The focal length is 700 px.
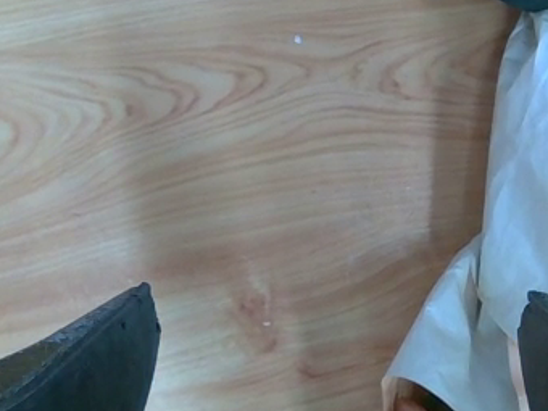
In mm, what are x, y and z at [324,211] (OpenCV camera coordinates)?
(22, 3, 295)

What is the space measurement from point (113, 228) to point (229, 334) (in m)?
0.064

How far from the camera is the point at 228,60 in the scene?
0.291 m

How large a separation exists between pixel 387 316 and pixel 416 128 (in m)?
0.083

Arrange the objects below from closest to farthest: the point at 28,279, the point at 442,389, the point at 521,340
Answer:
the point at 521,340, the point at 442,389, the point at 28,279

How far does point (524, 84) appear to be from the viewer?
0.252 m

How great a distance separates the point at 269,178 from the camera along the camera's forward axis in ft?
0.962

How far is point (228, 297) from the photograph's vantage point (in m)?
0.293

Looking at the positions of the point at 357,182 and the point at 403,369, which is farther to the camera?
the point at 357,182

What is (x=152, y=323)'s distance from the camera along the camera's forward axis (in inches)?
5.72

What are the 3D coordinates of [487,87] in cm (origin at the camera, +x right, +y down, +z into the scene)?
(9.4, -5.2, 30.0)

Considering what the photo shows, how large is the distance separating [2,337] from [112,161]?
0.082 meters

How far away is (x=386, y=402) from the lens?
0.794ft

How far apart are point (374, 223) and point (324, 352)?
2.33 inches

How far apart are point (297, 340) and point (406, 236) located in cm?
6.5

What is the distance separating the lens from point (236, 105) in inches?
11.48

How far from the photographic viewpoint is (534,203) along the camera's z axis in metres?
0.246

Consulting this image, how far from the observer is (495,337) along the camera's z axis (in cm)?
24.6

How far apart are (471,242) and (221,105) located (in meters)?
0.117

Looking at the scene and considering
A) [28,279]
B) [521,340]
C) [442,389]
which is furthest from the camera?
[28,279]

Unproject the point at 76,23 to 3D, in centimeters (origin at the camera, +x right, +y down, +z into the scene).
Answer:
(-7.7, -7.2, 28.6)
